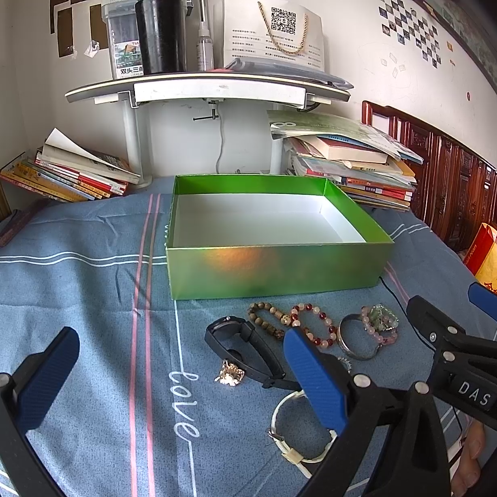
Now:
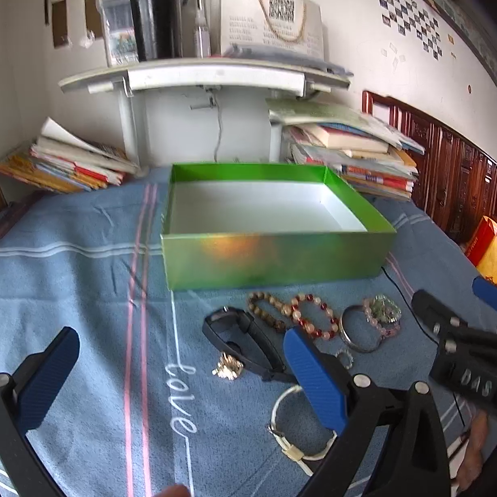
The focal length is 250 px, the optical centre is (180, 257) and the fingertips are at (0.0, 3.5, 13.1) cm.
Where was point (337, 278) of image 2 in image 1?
[336, 288]
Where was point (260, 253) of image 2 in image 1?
[261, 264]
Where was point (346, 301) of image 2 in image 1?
[344, 310]
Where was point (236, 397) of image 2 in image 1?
[237, 403]
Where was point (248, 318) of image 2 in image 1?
[249, 327]
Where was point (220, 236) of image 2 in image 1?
[222, 247]
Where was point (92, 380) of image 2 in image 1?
[97, 386]
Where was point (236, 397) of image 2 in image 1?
[237, 402]
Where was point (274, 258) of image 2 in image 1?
[274, 269]
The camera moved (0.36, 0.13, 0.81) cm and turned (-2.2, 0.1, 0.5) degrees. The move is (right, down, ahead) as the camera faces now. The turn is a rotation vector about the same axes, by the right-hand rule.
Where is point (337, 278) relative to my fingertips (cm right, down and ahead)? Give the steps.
In image 1: (336, 288)
Lens distortion: too large to triangulate
Estimated depth ≈ 25.6 cm
Right of the camera ≈ 18.8 cm
Down from the camera ≈ 2.5 cm
Offset = (right, down, depth) − fingertips = (18.8, 2.5, 25.6) − (0.0, 3.5, 13.1) = (18.8, -1.0, 12.5) cm
Between the fingers? no
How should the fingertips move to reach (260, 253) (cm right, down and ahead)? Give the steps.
In image 1: (261, 264)
Lens distortion: small
Without the rotation = (261, 264) rotated by (2.2, -0.1, -0.5) degrees = (261, 254)
Parallax in x = 261 − 260 = 1 px, too small to triangulate
Estimated depth ≈ 23.3 cm
Right of the camera ≈ 7.8 cm
Down from the camera ≈ -0.4 cm
Offset = (right, down, depth) − fingertips = (7.8, -0.4, 23.3) − (0.0, 3.5, 13.1) = (7.8, -3.9, 10.2) cm
Between the fingers? no
